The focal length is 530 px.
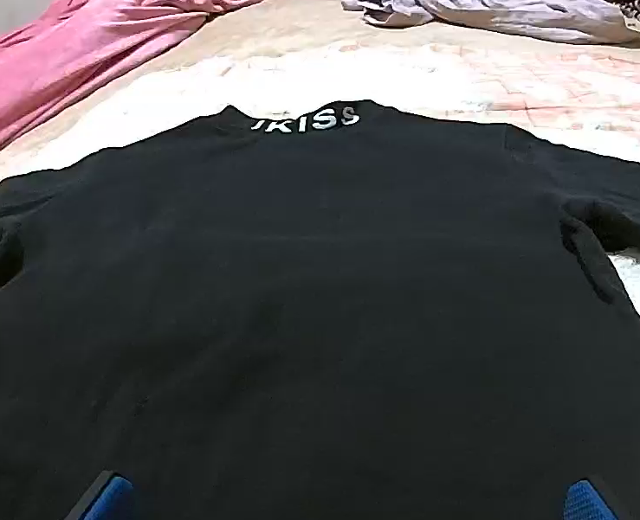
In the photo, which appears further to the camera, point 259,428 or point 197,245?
point 197,245

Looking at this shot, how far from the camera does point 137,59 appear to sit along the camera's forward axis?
962mm

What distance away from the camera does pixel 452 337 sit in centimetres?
23.0

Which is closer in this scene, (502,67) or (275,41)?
(502,67)

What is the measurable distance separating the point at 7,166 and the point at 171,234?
1.280 ft

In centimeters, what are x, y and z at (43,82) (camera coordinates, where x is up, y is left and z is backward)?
(30.3, 45.1, -75.5)

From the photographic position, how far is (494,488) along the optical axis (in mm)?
171

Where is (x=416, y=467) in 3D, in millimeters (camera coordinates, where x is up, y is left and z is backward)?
(-76, -35, -183)

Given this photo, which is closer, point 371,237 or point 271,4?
point 371,237

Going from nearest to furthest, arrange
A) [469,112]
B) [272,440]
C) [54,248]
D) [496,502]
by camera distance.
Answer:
[496,502], [272,440], [54,248], [469,112]

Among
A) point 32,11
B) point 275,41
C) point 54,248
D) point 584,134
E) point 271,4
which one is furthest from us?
point 32,11

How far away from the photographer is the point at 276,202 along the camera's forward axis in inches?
13.73

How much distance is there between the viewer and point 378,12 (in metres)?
0.980

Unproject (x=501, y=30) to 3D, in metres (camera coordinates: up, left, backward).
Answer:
(0.437, -0.327, -0.884)

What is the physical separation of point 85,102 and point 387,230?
2.259ft

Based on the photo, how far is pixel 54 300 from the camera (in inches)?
11.31

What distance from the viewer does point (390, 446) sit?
19.2 cm

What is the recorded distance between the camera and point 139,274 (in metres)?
0.300

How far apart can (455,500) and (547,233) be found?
17.7 centimetres

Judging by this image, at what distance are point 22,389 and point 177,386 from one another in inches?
3.49

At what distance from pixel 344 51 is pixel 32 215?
52.9cm

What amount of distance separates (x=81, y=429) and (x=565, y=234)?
271mm

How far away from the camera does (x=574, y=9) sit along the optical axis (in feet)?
2.738
